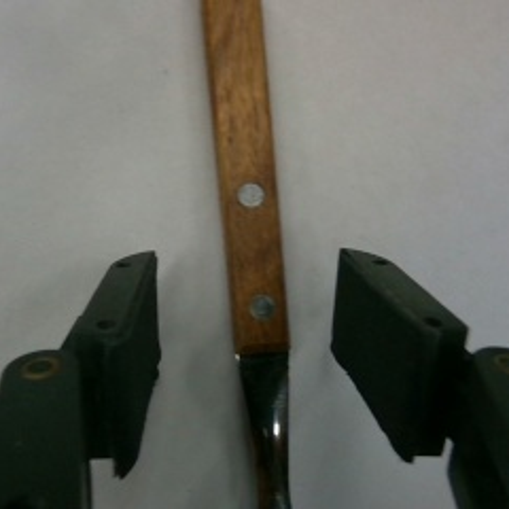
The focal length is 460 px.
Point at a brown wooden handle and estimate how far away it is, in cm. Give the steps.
Pixel: (234, 28)
Edges: (219, 178), (274, 173)
Apparent size = sqrt((274 - 219)**2 + (178 - 173)**2) = 55 px
True size ~ 1.3 cm
Depth = focal length * true size / apparent size = 460 * 1.3 / 55 = 10.9 cm
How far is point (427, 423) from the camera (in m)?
0.072
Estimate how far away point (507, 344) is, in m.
0.122
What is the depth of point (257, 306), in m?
0.108
